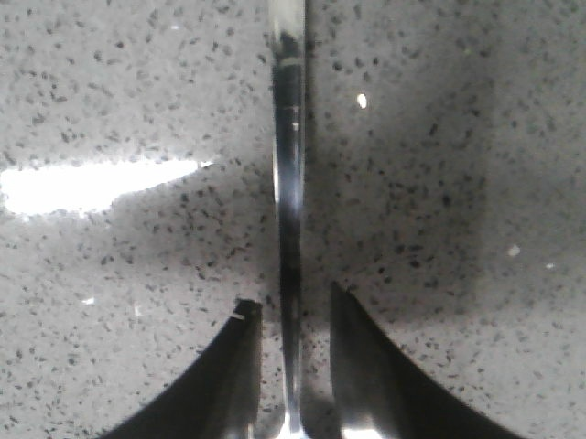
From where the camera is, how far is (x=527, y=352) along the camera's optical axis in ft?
0.471

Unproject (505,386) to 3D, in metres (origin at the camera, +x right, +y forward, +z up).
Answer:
(0.070, 0.147, -0.058)

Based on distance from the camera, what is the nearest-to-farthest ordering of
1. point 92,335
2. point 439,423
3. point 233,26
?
point 439,423 → point 233,26 → point 92,335

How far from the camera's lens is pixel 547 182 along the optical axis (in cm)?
12.5

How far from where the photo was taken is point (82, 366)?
139 mm

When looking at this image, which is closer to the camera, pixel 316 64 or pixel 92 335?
pixel 316 64

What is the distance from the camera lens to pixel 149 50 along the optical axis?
0.364 feet

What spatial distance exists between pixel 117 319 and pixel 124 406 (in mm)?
32

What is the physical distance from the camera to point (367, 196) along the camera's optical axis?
4.91 inches

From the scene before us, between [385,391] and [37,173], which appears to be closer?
[385,391]

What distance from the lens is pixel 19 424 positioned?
145mm

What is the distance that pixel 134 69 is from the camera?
112 mm

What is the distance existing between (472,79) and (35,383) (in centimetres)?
15.5

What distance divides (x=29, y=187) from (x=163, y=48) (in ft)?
0.170

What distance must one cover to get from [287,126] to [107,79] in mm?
46

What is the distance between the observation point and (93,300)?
0.432 ft

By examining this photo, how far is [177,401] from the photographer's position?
0.233 ft

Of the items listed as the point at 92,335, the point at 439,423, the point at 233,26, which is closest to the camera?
the point at 439,423

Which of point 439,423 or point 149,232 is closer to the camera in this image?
point 439,423

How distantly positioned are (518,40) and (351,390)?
0.305 feet

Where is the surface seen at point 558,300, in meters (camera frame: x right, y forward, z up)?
(0.081, 0.138, -0.028)

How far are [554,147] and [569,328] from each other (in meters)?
0.059

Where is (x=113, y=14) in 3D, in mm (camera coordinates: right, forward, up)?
(-42, 108, 46)
